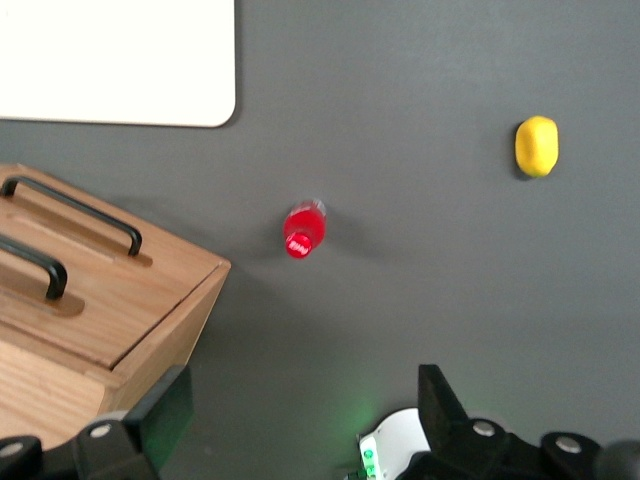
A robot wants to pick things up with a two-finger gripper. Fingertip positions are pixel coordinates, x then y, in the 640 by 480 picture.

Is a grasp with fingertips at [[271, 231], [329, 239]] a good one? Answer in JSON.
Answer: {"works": true}

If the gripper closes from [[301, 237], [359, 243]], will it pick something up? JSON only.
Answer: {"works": false, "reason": "finger_hits_object"}

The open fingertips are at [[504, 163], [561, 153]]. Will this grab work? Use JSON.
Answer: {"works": true}

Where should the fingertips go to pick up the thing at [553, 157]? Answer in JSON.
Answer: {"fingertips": [[504, 153], [560, 142]]}

